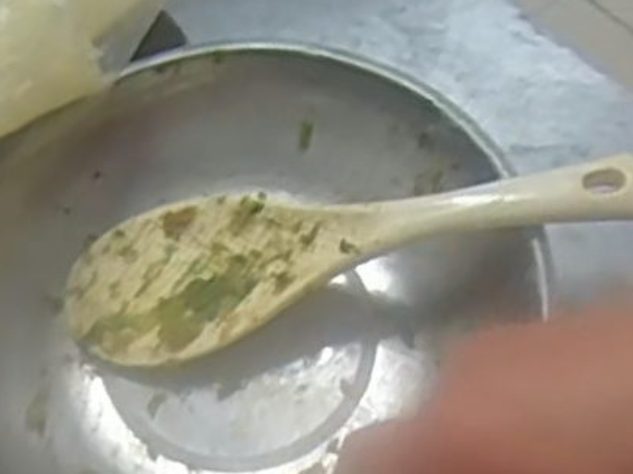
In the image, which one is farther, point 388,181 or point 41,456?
point 388,181

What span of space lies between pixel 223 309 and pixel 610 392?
0.664 ft

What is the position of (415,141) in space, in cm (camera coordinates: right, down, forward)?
(4.5, -4.4, 48.6)

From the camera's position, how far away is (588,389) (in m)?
0.300

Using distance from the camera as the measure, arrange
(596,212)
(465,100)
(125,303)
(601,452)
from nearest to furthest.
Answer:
(601,452) < (596,212) < (125,303) < (465,100)

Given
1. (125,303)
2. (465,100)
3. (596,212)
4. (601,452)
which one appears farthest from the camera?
(465,100)

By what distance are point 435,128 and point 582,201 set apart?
0.078 metres

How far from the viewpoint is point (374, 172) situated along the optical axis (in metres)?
0.501

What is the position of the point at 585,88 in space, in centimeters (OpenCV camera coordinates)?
(13.3, -7.4, 53.7)

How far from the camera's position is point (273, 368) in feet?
1.519

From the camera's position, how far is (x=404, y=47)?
0.554 m

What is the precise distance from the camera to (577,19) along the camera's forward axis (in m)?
1.588

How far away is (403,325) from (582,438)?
0.178m

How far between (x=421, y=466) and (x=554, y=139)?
25.2cm

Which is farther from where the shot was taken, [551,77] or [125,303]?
[551,77]

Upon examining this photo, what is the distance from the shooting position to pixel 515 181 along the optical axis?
441 mm

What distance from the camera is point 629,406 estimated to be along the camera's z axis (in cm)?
29.5

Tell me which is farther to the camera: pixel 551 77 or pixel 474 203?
pixel 551 77

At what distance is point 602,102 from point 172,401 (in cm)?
25.8

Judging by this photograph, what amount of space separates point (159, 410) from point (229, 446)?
3.5cm

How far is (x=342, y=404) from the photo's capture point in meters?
0.457

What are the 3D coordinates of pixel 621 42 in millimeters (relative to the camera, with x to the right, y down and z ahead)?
(444, -285, 1587)

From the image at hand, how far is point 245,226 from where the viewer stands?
0.474m
